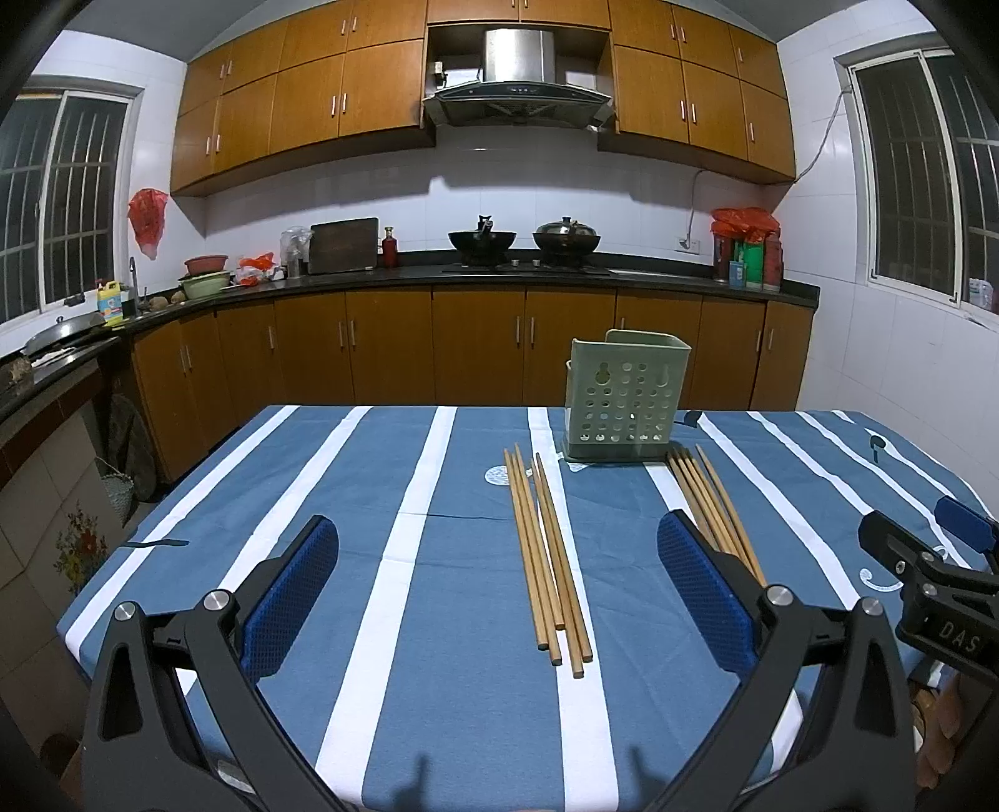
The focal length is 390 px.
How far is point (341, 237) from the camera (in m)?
1.906
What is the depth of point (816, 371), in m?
1.531
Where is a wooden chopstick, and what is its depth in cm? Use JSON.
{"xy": [515, 483], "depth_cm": 39.8}
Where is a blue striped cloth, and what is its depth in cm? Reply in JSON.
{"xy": [414, 686], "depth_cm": 18.7}
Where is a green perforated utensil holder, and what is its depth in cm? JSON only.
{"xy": [625, 381], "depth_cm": 40.5}
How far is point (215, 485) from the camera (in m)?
0.358
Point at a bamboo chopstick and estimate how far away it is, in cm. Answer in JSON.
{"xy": [546, 590], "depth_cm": 26.7}
